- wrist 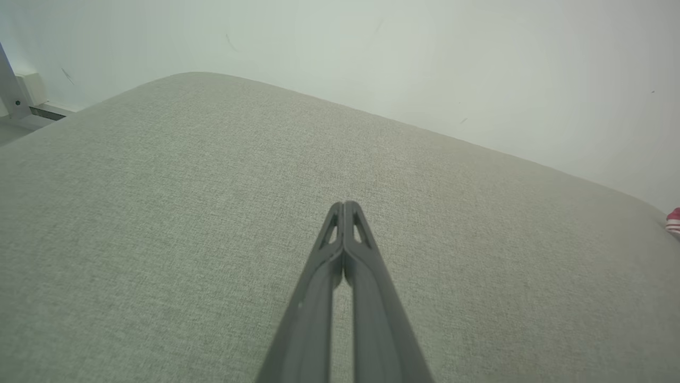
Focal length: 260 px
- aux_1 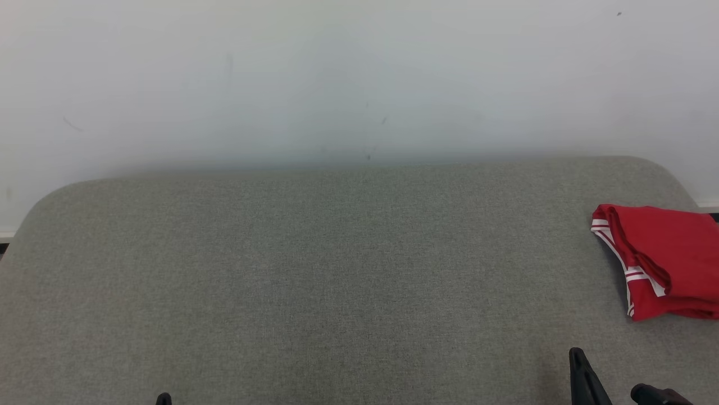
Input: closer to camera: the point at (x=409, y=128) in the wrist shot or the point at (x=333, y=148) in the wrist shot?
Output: The point at (x=333, y=148) in the wrist shot
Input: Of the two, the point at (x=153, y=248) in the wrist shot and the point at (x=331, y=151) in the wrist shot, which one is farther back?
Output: The point at (x=331, y=151) in the wrist shot
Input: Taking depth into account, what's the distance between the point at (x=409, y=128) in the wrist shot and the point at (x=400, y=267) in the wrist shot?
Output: 12.1 inches
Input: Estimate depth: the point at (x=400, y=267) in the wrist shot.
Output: 8.2 inches
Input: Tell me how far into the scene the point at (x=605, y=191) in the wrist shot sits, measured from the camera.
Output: 18.4 inches
